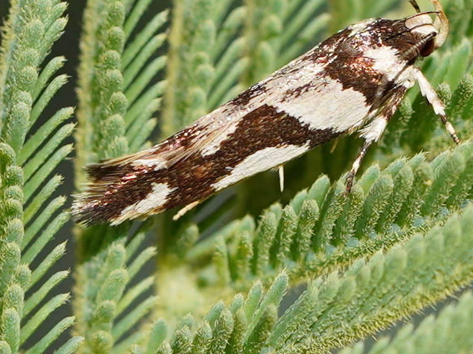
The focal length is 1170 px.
For this image, determine the depth of the moth seen at (278, 114). Give it in centimeters. Roughly is fine. Format: JSON
Answer: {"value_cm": 4}
